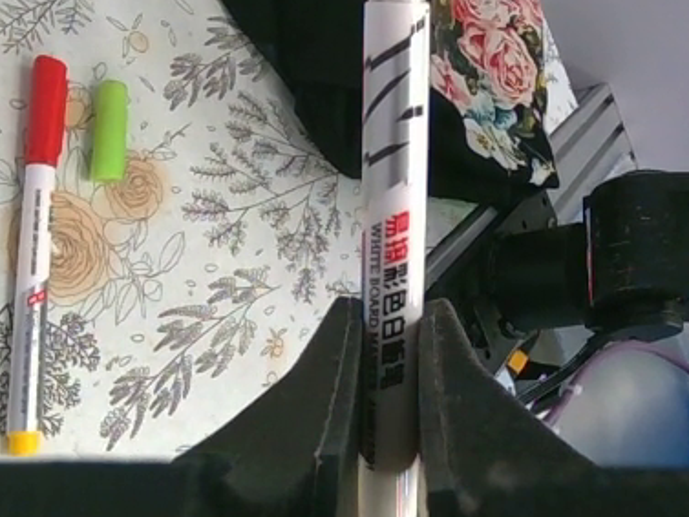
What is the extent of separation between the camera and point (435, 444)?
0.082 metres

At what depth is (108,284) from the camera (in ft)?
1.016

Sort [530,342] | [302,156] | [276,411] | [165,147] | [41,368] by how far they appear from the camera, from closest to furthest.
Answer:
[276,411] → [41,368] → [165,147] → [302,156] → [530,342]

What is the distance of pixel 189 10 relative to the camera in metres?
0.361

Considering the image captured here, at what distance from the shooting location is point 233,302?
353 mm

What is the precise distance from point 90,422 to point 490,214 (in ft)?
1.006

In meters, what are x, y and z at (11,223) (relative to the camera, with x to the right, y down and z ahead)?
(-0.116, -0.013, 0.285)

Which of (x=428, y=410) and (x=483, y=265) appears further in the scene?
(x=483, y=265)

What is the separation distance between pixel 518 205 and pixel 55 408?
0.343m

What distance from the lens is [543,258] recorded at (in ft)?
1.516

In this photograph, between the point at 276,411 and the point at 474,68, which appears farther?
the point at 474,68

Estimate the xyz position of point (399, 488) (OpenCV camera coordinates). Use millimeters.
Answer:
(9, 35, 122)

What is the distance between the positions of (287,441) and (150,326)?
0.813 ft

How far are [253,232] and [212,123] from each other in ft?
0.175

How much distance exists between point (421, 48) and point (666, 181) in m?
0.344

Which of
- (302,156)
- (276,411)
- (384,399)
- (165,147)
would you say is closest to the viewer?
(276,411)

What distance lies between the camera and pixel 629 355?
0.658 meters

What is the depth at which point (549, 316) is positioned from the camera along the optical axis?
1.538ft

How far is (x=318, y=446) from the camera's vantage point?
3.23 inches

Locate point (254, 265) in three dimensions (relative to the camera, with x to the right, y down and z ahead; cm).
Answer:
(-4.0, 0.3, 36.6)

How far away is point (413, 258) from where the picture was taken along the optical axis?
0.121m

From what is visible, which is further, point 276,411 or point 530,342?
point 530,342

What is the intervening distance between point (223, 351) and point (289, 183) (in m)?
0.093
